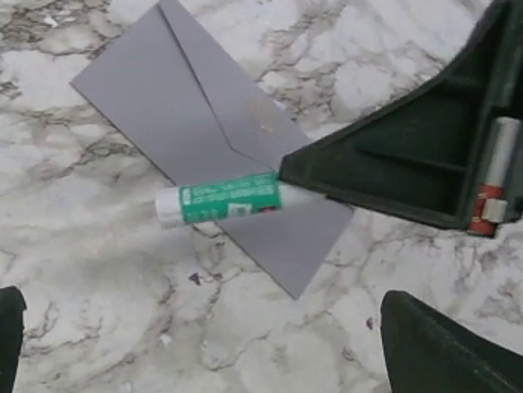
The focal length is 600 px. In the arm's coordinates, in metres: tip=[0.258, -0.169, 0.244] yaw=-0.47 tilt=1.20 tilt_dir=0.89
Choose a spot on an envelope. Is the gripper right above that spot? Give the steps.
Envelope: pixel (194, 108)
Where the gripper would land: (33, 357)
Offset right in the image: about 0.097 m
Offset up in the image: about 0.178 m
Image right, in the arm's axes = (cos(yaw), sin(yaw)) = (cos(-0.47), sin(-0.47)) = (0.892, -0.453)
Image up, in the arm's axes = (-sin(yaw), cos(yaw)) = (0.453, 0.892)
Move = offset right * image right + offset up * image up = 0.097 * (0.892, -0.453) + 0.178 * (0.453, 0.892) = (0.167, 0.115) m
Target = tip + move = (0.258, -0.169) + (0.167, 0.115) = (0.425, -0.054) m
Distance to move = sqrt(0.167^2 + 0.115^2) = 0.203 m
Lined up (within 0.02 m)? 0.203 >= 0.02, so no
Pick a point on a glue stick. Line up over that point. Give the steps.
Glue stick: pixel (222, 199)
Where the gripper would land: (33, 357)
Offset right in the image: about 0.058 m
Offset up in the image: about 0.067 m
Image right, in the arm's axes = (cos(yaw), sin(yaw)) = (cos(-0.47), sin(-0.47)) = (0.892, -0.453)
Image up, in the arm's axes = (-sin(yaw), cos(yaw)) = (0.453, 0.892)
Move = offset right * image right + offset up * image up = 0.058 * (0.892, -0.453) + 0.067 * (0.453, 0.892) = (0.082, 0.033) m
Target = tip + move = (0.258, -0.169) + (0.082, 0.033) = (0.340, -0.136) m
Distance to move = sqrt(0.082^2 + 0.033^2) = 0.088 m
Already lined up (within 0.02 m)? 0.088 >= 0.02, so no
